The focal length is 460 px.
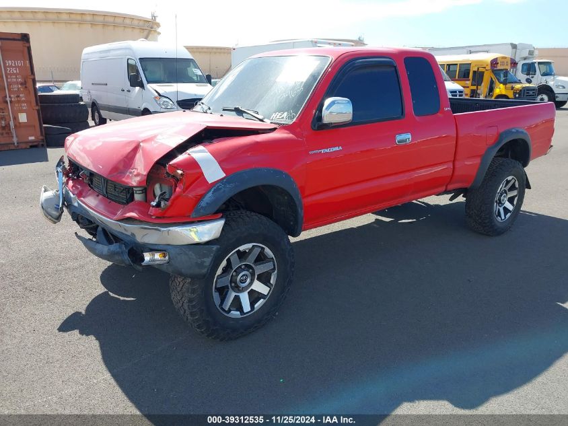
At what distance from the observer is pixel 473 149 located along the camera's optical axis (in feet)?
16.5

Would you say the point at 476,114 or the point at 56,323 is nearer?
the point at 56,323

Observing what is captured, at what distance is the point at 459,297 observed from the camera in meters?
4.04

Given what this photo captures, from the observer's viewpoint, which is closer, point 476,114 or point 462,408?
point 462,408

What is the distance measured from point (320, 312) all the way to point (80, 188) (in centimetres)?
221

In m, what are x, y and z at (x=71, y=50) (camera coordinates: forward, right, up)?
(47.45, -21.72, 16.59)

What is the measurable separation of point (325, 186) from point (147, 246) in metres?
1.55

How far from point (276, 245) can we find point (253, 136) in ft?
2.66

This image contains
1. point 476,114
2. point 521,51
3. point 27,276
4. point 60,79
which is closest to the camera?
point 27,276

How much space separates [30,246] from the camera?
4881mm

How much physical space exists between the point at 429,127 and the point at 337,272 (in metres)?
1.69

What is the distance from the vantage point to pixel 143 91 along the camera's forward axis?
469 inches

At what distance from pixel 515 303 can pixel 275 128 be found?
8.24 feet

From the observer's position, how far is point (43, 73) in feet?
151

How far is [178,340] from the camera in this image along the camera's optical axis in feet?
11.0

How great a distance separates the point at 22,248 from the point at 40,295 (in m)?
1.18

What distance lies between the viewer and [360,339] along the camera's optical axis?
3400 millimetres

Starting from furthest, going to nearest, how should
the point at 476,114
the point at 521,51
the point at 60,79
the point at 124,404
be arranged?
the point at 60,79
the point at 521,51
the point at 476,114
the point at 124,404

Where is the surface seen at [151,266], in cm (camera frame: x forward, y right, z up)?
(315, -90, -37)

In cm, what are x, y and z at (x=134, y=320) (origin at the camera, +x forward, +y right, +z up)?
(358, -115, -83)

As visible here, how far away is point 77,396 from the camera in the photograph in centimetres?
277

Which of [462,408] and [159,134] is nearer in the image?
[462,408]

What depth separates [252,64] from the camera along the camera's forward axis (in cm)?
456
